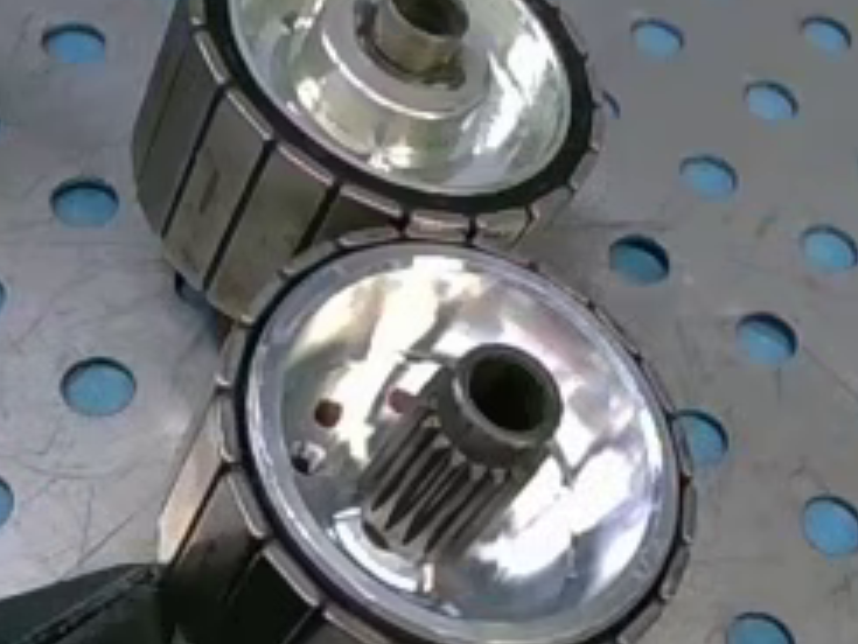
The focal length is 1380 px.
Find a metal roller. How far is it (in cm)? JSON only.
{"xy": [362, 71], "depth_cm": 10.9}
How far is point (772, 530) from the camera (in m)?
0.12
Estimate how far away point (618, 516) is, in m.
0.10
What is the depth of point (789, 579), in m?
0.12
